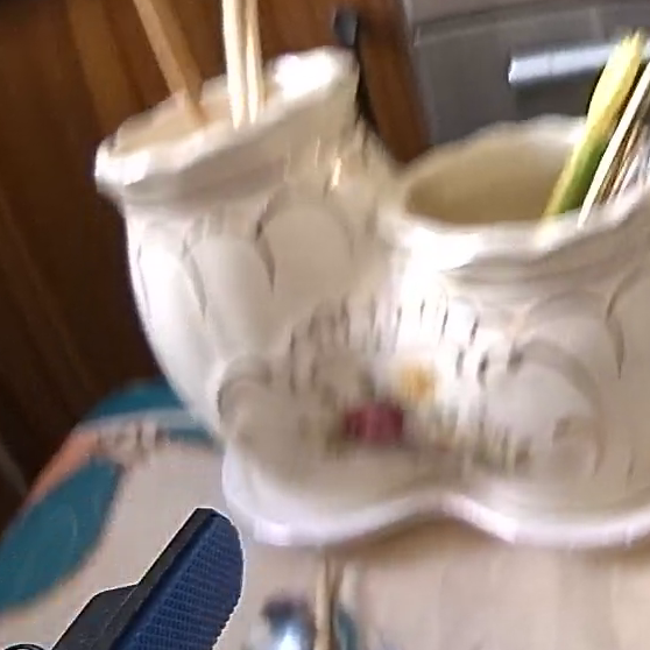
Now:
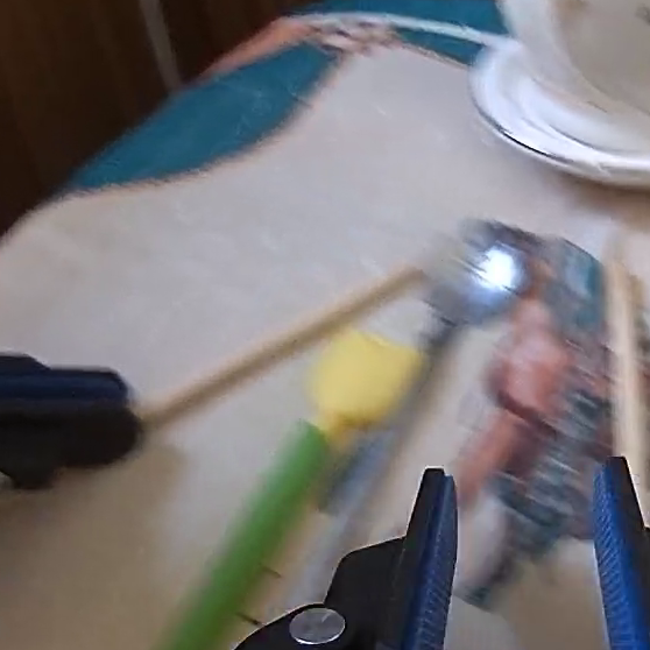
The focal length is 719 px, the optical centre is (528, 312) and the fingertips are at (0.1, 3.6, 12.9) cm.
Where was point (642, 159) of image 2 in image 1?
[354, 517]
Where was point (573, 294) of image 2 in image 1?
[339, 643]
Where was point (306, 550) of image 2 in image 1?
out of view
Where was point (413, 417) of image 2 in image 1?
out of view
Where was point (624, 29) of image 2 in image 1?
[289, 443]
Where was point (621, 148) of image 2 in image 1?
[338, 511]
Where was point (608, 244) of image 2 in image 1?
[355, 587]
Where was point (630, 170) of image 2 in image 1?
[346, 534]
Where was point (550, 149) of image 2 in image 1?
[287, 533]
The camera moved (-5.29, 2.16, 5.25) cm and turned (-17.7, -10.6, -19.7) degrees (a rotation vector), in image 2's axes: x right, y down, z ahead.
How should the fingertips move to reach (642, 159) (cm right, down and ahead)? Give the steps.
Match in image 1: (354, 517)
Lens distortion: too large to triangulate
Depth by eye ≈ 18.9 cm
Right of the camera = (x - centre x) · depth / focal length = (642 - 528) · 18.9 / 719 = 3.0 cm
Down from the camera = (y - centre y) · depth / focal length = (159 - 312) · 18.9 / 719 = -4.0 cm
Offset = (right, down, depth) - fingertips = (3.0, -4.0, 18.9) - (0.1, 3.6, 12.9) = (2.9, -7.6, 6.0) cm
Between the fingers? no
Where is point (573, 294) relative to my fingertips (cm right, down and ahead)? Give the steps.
Match in image 1: (339, 643)
Lens distortion: too large to triangulate
Depth by eye ≈ 18.6 cm
Right of the camera = (x - centre x) · depth / focal length = (573 - 528) · 18.6 / 719 = 1.2 cm
Down from the camera = (y - centre y) · depth / focal length = (294 - 312) · 18.6 / 719 = -0.5 cm
Offset = (right, down, depth) - fingertips = (1.2, -0.5, 18.6) - (0.1, 3.6, 12.9) = (1.1, -4.1, 5.7) cm
Between the fingers? no
